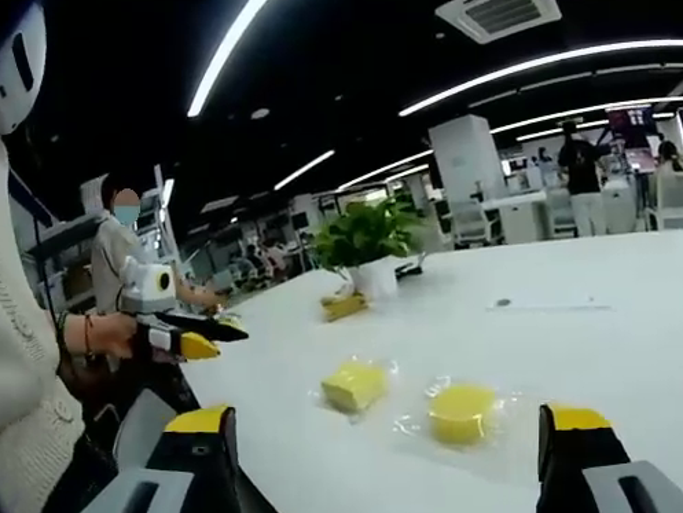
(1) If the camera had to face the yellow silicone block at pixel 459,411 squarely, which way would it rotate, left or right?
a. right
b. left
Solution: a
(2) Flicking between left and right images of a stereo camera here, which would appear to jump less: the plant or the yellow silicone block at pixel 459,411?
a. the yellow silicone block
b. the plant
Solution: b
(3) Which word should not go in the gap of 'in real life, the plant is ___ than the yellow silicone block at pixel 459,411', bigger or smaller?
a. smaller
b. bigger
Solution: a
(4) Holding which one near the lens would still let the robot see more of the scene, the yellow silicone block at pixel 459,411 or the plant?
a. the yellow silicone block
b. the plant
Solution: a
